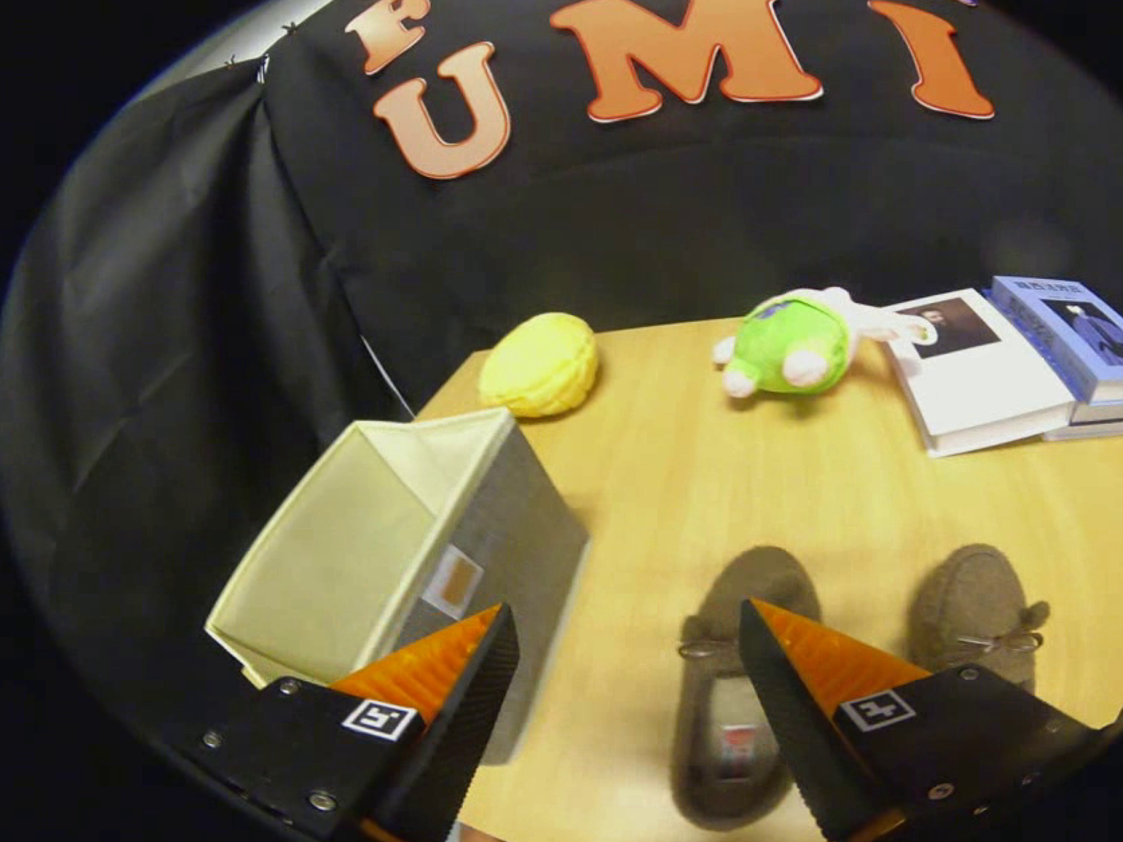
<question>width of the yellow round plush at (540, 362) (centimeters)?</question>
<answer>around 15.0 cm</answer>
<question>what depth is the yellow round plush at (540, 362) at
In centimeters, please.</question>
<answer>around 51.4 cm</answer>
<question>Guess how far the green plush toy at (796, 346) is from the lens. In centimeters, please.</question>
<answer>around 38.2 cm</answer>
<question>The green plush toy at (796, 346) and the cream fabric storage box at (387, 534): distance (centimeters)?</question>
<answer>around 43.9 cm</answer>
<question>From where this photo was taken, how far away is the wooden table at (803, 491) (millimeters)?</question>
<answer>around 366 mm</answer>
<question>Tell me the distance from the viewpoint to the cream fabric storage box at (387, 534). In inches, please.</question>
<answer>around 14.5 in</answer>
